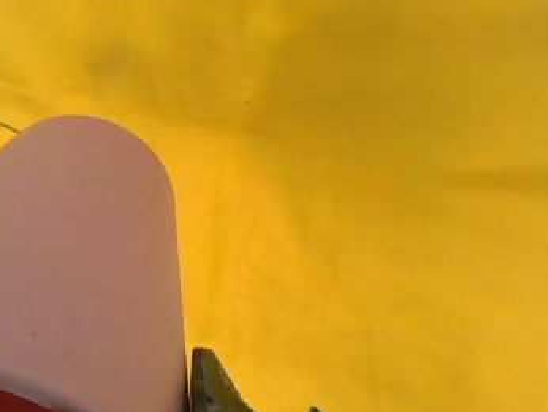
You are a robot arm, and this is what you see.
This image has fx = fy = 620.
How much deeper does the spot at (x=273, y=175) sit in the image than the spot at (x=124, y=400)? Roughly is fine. 189 mm
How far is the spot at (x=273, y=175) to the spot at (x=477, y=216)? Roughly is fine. 84 mm
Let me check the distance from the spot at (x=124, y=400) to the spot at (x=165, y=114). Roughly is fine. 211 mm
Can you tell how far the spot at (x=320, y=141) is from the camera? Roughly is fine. 264 mm
